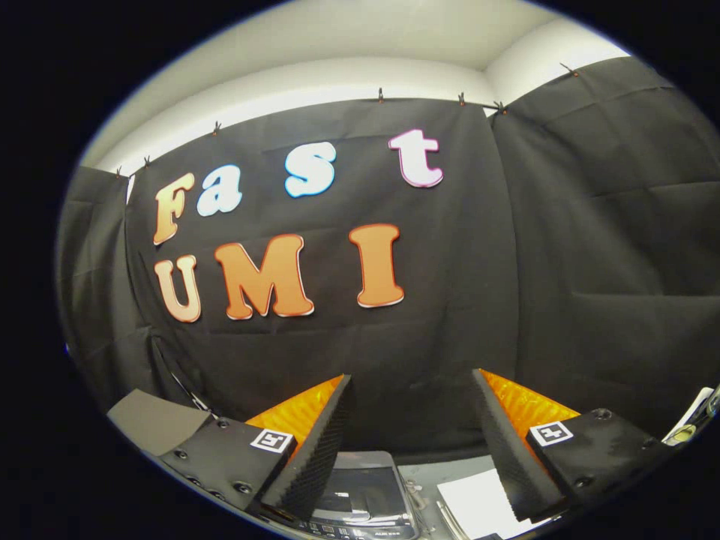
1. For this image, is the camera closer to pixel x=420, y=95 or not, when compared with pixel x=576, y=139? Yes or no?
no
2. Taking depth into account, what's the distance between pixel x=576, y=139 and pixel x=265, y=237?
1266 mm
3. What's the front-to-back distance from pixel x=592, y=316 to pixel x=255, y=355, relative to the camera?
340 mm
4. Pixel x=265, y=237 — depth?
856 mm
5. How far would I have to move to get from pixel x=592, y=316 to pixel x=420, y=95 in a straight line?
1350 mm
